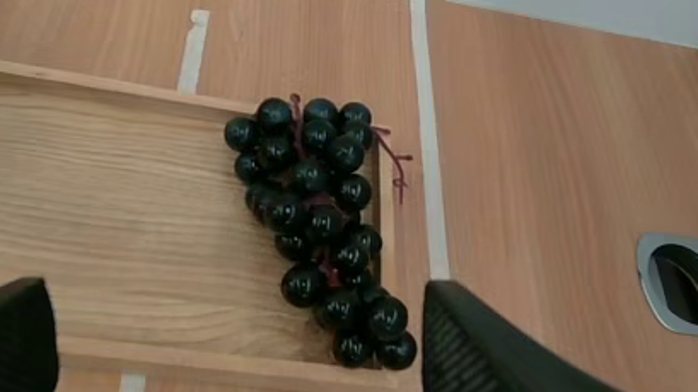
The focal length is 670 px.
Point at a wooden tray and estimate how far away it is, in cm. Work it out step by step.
Position in the image: (94, 186)
Edges: (113, 366), (145, 87)
Size in pixels = √((145 − 113)² + (366 − 87)²) = 281 px
Physical size ≈ 15.8 cm
Distance = focal length × physical size ÷ size in pixels = 670 × 15.8 ÷ 281 = 37.7 cm
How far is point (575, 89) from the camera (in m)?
0.505
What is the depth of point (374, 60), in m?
0.479
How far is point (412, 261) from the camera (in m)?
0.394
